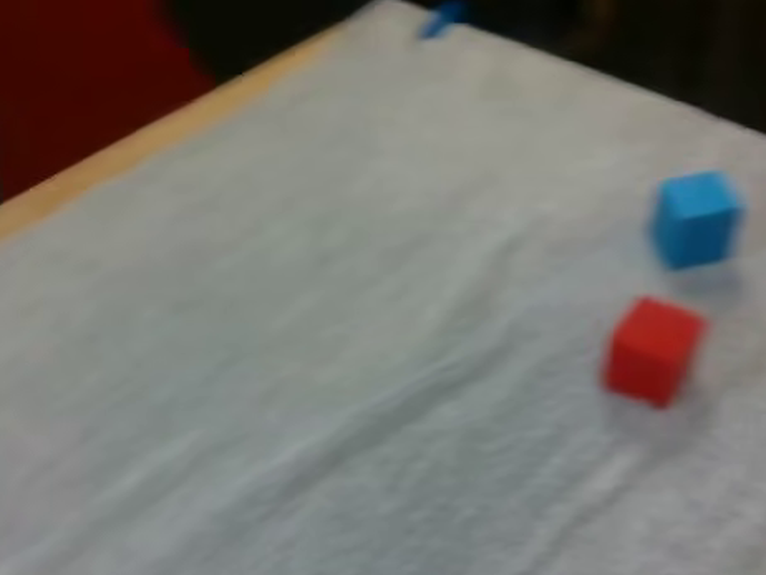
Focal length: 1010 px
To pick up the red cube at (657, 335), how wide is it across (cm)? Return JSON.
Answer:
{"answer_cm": 4}
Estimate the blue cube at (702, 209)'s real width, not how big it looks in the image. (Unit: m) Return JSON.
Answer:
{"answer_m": 0.05}
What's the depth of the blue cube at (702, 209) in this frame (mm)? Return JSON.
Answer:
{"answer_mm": 588}
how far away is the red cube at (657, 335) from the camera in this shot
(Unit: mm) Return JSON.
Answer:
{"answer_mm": 523}
